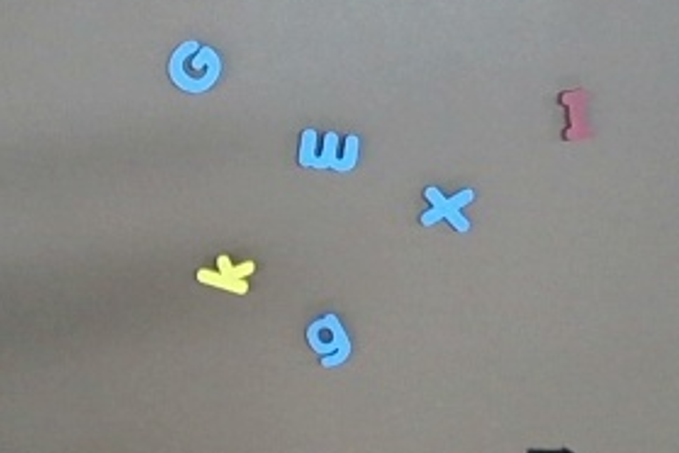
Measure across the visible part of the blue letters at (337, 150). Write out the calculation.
Physical size ~ 4.0 cm
Edges: (297, 147), (360, 153)
Apparent size = sqrt((360 - 297)**2 + (153 - 147)**2) = 63 px
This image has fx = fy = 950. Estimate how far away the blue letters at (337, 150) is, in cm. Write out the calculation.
Depth = focal length * physical size / apparent size = 950 * 4.0 / 63 = 60.3 cm
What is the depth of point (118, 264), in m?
0.602
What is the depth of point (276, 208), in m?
0.603
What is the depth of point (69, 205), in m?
0.595
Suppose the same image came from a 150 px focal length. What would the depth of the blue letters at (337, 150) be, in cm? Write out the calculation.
Depth = focal length * physical size / apparent size = 150 * 4.0 / 63 = 9.5 cm
